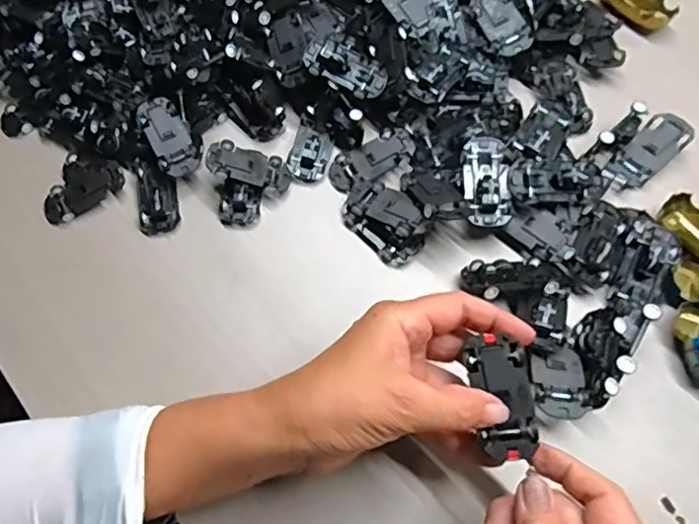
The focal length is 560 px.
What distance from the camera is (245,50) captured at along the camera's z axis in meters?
0.423

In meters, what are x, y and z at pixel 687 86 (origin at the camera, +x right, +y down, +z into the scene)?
(0.266, -0.142, 0.496)

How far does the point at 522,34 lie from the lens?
46.1 centimetres

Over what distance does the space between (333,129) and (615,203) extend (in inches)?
8.34

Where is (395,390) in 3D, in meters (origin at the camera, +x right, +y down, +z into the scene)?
(0.020, 0.062, 0.280)

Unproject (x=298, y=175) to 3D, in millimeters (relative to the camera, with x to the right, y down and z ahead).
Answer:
(-42, -67, 430)

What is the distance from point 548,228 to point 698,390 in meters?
0.133

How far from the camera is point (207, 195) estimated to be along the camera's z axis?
1.390 ft

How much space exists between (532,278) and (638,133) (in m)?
0.152

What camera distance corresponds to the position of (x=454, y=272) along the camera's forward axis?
411 mm

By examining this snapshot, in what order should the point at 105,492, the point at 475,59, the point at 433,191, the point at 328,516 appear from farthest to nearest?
the point at 475,59, the point at 433,191, the point at 328,516, the point at 105,492

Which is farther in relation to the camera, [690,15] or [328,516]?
[690,15]

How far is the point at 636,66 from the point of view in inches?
19.46

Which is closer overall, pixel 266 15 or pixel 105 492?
pixel 105 492

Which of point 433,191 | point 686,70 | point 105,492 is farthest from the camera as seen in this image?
point 686,70

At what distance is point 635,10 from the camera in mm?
512

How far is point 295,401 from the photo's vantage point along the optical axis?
0.916 feet

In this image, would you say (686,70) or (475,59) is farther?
(686,70)

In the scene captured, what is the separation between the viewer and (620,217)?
16.58 inches

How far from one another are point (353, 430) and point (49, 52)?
1.315ft

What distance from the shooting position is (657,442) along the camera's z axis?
14.43 inches

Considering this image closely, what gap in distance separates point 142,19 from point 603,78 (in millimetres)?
376

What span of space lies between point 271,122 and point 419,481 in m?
0.283
